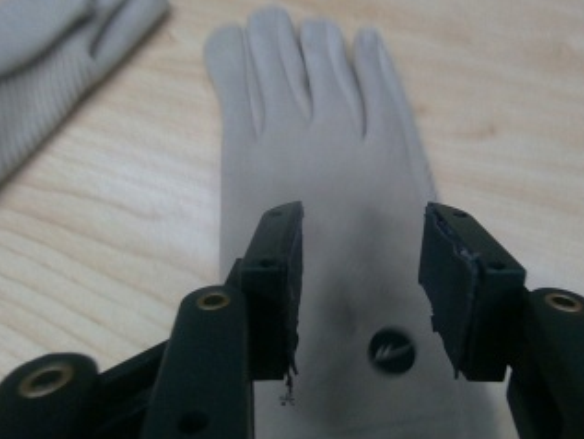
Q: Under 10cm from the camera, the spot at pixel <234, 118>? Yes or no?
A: no
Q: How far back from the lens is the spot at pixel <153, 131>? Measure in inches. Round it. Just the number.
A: 7
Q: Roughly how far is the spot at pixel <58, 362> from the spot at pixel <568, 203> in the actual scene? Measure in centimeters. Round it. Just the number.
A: 18
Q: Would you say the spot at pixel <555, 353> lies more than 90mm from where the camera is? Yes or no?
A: no
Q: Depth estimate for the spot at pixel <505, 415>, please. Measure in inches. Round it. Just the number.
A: 5
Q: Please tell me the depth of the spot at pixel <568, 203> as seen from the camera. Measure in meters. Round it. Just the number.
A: 0.16
